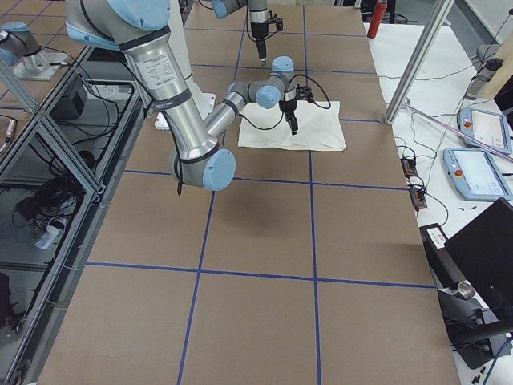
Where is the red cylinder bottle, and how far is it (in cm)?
(378, 14), 196.4 cm
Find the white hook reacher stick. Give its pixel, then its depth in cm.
(407, 103), 167.4 cm
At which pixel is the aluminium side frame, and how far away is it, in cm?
(64, 158), 177.8 cm
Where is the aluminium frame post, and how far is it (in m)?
(422, 54), 1.132 m
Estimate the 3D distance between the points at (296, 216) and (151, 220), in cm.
56.0
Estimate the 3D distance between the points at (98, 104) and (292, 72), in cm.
219.1
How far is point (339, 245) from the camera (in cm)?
107.8
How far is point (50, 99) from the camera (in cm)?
161.2
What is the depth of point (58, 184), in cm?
206.0
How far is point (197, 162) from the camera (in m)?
0.77
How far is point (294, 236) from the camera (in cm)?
109.6
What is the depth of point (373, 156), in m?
1.32
